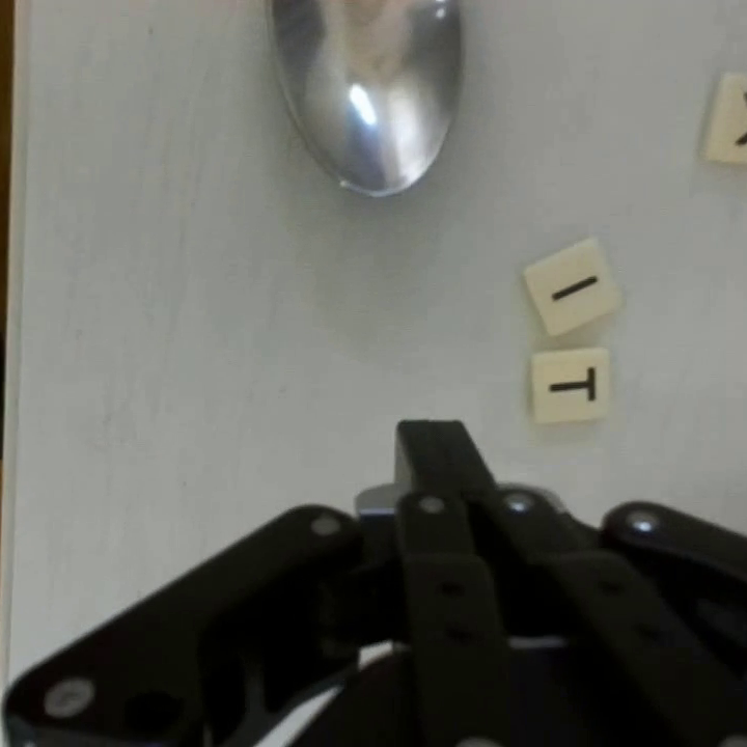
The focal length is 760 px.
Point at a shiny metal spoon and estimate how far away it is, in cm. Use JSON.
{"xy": [365, 50], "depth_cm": 15.1}
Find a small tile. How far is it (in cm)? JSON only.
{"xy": [569, 278], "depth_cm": 18.4}
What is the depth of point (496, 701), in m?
0.07
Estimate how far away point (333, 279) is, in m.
0.19
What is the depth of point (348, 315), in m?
0.19
